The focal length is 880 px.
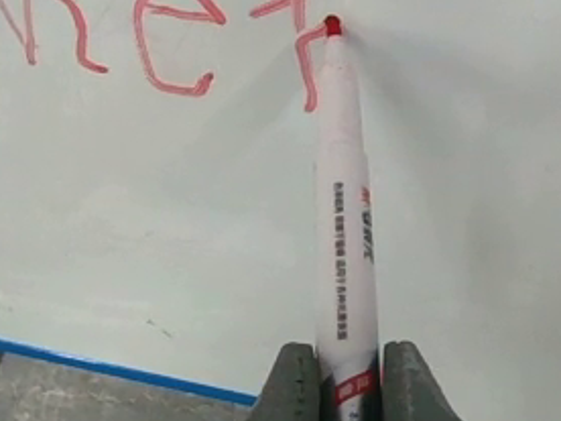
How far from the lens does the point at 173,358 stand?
0.942ft

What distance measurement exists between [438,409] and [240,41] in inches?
4.21

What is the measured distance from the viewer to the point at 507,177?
199 millimetres

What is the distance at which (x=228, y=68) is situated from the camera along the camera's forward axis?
19.7cm

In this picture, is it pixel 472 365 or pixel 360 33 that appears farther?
pixel 472 365

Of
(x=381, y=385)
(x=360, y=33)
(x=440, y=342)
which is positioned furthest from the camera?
(x=440, y=342)

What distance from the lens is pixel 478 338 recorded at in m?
0.25

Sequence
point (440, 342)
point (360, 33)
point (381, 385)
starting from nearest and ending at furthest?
point (381, 385) < point (360, 33) < point (440, 342)

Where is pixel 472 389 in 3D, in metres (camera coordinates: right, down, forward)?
(0.060, 0.055, 0.264)

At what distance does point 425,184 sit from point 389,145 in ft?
0.05

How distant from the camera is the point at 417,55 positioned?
0.596ft

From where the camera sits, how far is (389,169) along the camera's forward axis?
0.680 feet

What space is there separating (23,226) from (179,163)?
60 mm

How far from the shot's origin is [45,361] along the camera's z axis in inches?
12.09

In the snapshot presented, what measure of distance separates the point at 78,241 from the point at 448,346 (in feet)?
0.36

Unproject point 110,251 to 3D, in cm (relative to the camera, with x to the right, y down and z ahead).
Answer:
(-4.7, 1.2, 25.5)

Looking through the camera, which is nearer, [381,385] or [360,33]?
[381,385]

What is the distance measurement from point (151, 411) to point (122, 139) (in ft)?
0.44

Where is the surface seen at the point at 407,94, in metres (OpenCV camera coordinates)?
(0.028, -0.025, 0.189)

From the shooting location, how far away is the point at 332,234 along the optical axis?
0.489 feet

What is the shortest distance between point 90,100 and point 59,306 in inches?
3.52

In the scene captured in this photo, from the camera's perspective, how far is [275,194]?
22.2 cm
